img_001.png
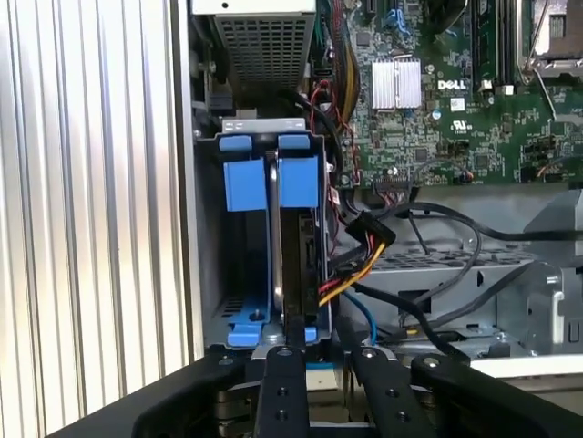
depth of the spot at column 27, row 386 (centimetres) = 34.8
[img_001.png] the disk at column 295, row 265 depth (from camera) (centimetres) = 20.2
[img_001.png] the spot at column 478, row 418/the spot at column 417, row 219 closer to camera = spot at column 478, row 418
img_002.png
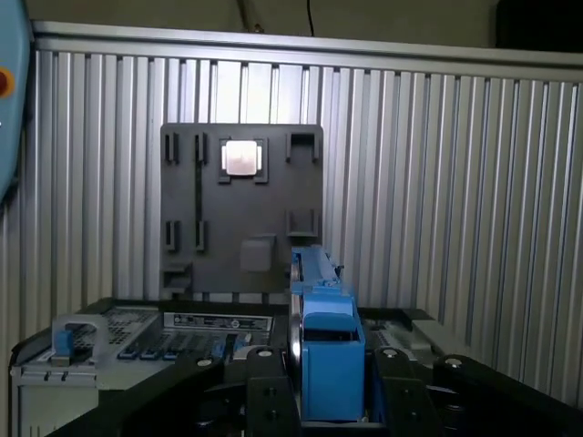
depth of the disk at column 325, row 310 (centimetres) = 12.9
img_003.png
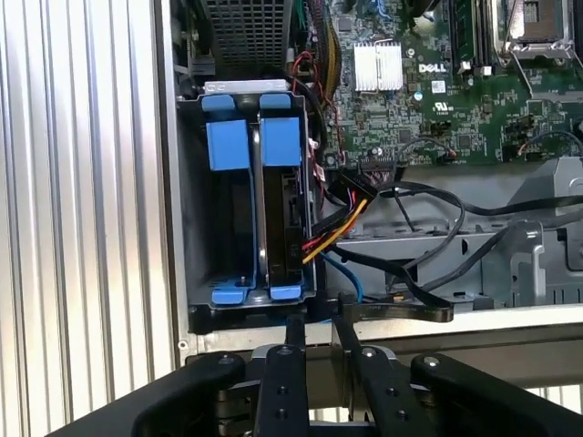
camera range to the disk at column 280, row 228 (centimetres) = 20.3
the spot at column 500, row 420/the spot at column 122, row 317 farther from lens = spot at column 122, row 317
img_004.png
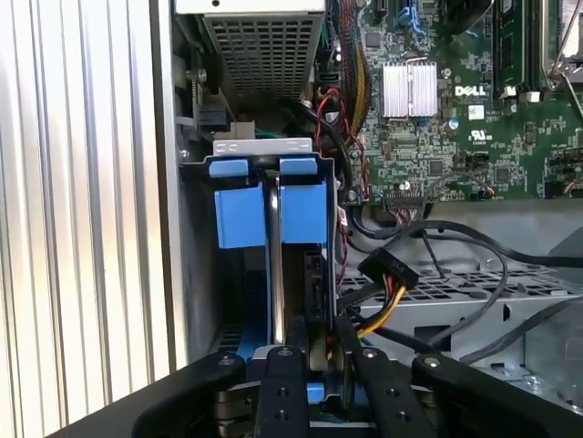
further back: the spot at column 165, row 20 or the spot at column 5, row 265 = spot at column 5, row 265
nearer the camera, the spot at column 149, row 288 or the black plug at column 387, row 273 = black plug at column 387, row 273
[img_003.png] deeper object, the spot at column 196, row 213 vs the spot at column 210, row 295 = spot at column 196, row 213
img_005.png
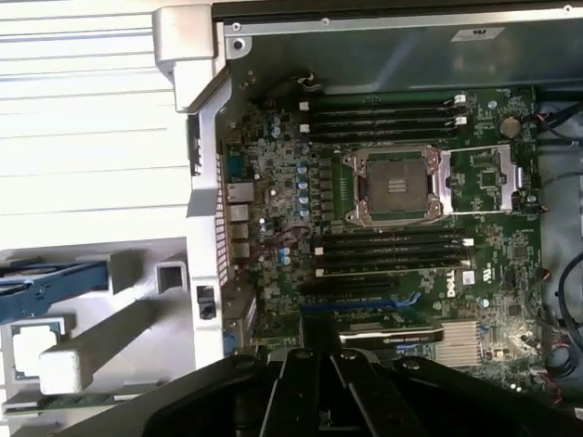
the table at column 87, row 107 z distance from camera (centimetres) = 37.4
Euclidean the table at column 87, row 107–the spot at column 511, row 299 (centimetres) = 46.9
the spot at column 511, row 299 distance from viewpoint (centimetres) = 36.0
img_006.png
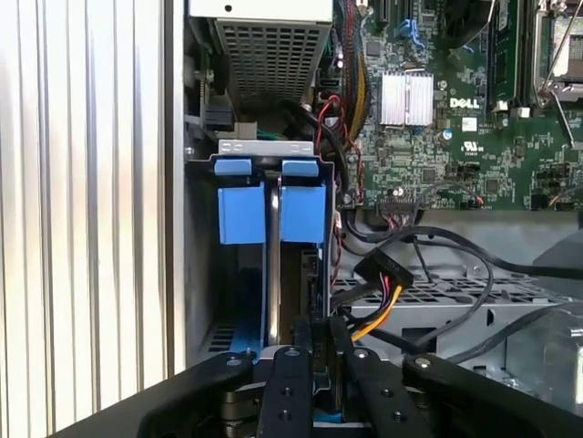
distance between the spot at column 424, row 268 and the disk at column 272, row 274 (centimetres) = 18.3
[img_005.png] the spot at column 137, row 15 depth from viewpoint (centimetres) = 37.2
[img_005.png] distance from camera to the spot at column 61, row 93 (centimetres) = 37.4
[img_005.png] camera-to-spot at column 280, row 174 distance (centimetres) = 35.4
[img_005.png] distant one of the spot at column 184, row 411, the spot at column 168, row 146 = spot at column 168, row 146
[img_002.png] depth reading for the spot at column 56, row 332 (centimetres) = 31.4
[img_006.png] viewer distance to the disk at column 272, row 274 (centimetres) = 17.9
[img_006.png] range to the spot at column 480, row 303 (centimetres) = 23.9
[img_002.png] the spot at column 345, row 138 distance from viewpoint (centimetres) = 46.7
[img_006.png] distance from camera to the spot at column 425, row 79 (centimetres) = 30.3
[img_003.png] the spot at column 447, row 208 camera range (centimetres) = 35.3
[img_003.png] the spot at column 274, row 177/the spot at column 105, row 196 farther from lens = spot at column 105, row 196
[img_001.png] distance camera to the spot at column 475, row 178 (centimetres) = 33.9
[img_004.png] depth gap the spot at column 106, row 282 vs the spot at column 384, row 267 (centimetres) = 15.7
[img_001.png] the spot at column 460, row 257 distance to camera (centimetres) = 31.0
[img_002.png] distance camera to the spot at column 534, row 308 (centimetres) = 49.0
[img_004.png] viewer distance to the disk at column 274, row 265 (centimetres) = 17.2
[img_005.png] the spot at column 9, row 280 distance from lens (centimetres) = 25.6
